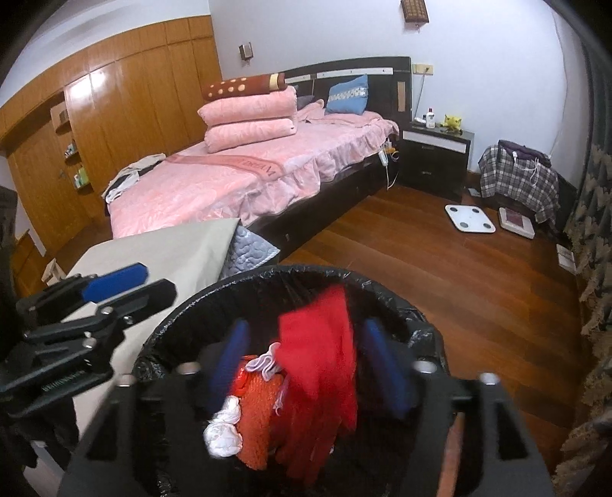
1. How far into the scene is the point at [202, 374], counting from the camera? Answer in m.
0.075
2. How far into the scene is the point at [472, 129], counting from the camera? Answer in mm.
1205
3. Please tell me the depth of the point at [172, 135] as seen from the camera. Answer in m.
2.584
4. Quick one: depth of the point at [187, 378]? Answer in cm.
6.9
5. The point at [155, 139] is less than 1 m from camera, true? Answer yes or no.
No
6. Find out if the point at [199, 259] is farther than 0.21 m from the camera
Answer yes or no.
Yes
